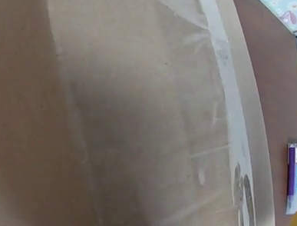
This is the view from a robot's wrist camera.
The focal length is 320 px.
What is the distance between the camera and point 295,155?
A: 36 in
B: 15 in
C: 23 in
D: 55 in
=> C
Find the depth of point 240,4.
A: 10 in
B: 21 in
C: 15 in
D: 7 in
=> B
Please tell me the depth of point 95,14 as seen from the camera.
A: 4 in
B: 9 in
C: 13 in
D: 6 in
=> A
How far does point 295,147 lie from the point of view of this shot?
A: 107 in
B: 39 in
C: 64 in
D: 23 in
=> D
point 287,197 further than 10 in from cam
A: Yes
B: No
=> A
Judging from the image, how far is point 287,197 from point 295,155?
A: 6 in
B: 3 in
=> B
